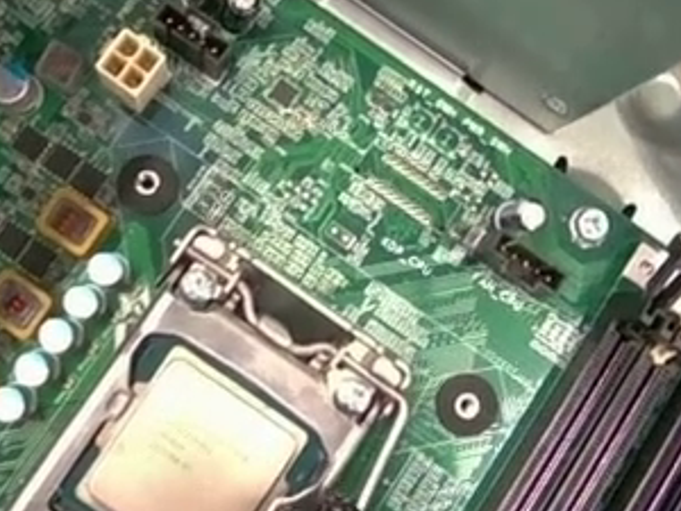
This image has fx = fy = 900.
Camera-to-pixel column 466, row 380 range?
=> 18.1 cm
Please tell me the depth of pixel column 459, row 278 as seen from the camera.
=> 18.3 cm
What distance is pixel column 625, row 230 from the camera at?
=> 18.9 cm
How far are pixel column 459, row 278 and pixel column 466, row 380 from each other?
=> 2.0 cm
distance from camera to pixel column 570, row 257?
=> 18.7 cm
Can you measure pixel column 625, row 230 to pixel column 570, row 257?
=> 1.3 cm
please estimate depth for pixel column 393, row 439
=> 17.7 cm
What's the z-distance of pixel column 398, row 446 from the camera?
=> 17.8 cm
